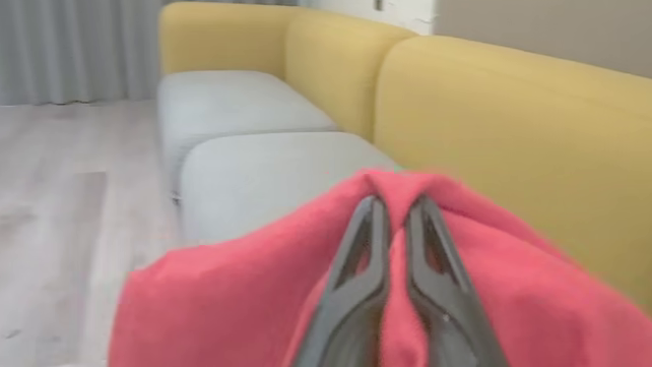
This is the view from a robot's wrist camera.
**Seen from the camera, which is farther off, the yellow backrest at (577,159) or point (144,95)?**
point (144,95)

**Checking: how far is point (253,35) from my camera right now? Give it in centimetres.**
267.9 centimetres

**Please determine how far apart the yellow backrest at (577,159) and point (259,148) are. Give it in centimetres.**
86.4 centimetres

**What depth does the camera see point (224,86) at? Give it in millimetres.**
2167 millimetres

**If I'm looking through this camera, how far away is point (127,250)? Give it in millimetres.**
1597 millimetres

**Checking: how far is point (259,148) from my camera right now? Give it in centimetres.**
142.3 centimetres

